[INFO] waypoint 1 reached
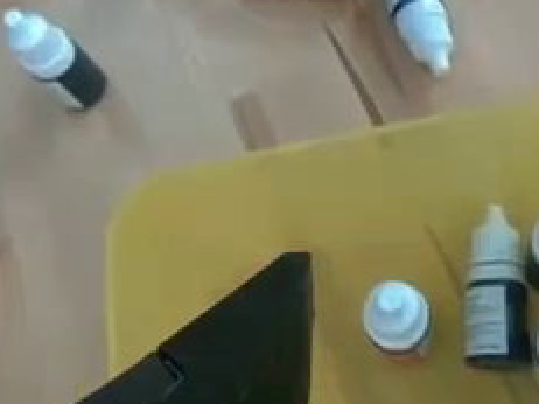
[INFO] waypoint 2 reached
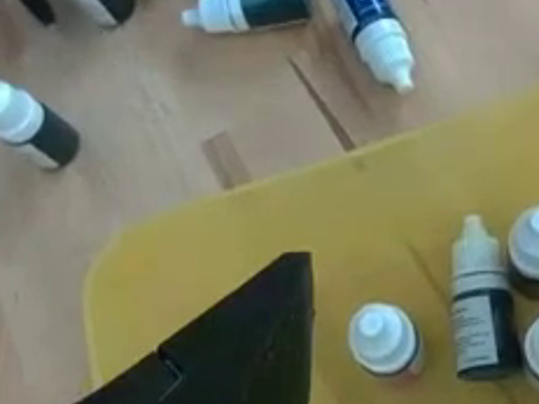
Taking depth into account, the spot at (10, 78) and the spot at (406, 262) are 18.0 cm apart.
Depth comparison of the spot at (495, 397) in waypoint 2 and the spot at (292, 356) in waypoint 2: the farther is the spot at (495, 397) in waypoint 2.
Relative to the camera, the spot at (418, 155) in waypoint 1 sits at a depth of 25.1 cm.
